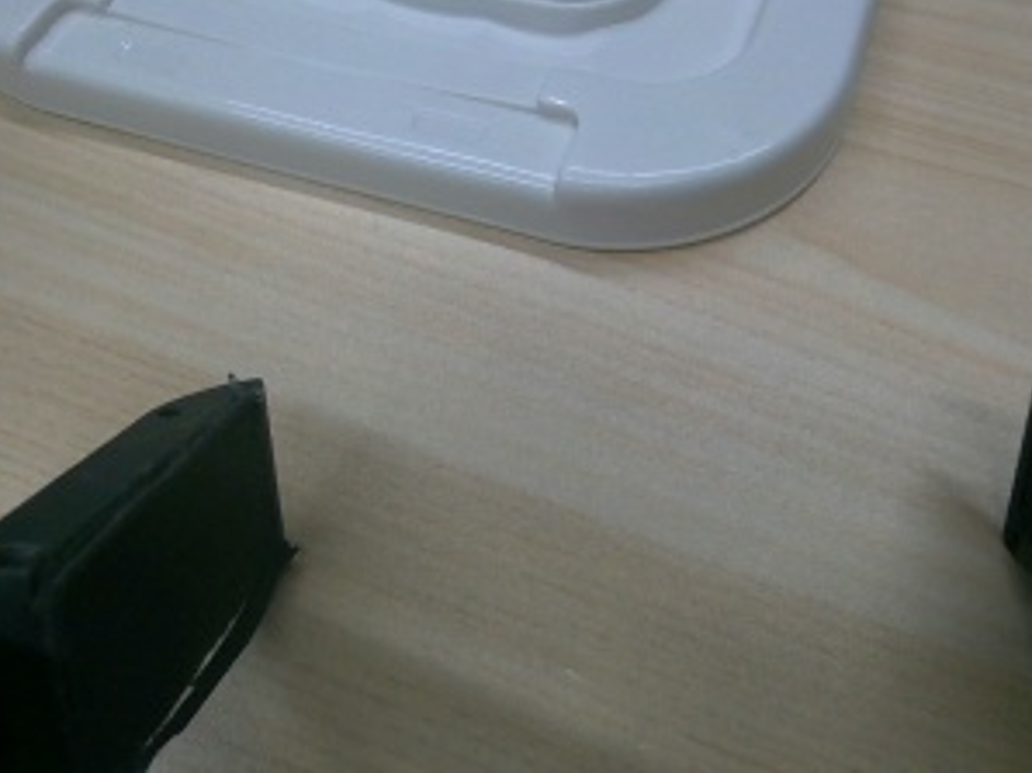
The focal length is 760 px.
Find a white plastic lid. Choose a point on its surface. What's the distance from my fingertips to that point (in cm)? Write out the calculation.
Where the fingertips would meet: pixel (633, 400), depth ≈ 11.2 cm
White plastic lid: pixel (583, 91), depth ≈ 11.6 cm
Ahead = object depth - fingertip depth = 11.6 - 11.2 = 0.4 cm
Right of the fingertips ≈ -0.7 cm
Down from the fingertips ≈ -4.7 cm
Straight-line distance = √(ahead² + right² + down²) = √(0.4² + (-0.7)² + (-4.7)²) = 4.8 cm
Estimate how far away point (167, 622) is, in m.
0.06
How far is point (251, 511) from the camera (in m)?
0.08
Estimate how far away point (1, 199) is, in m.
0.12
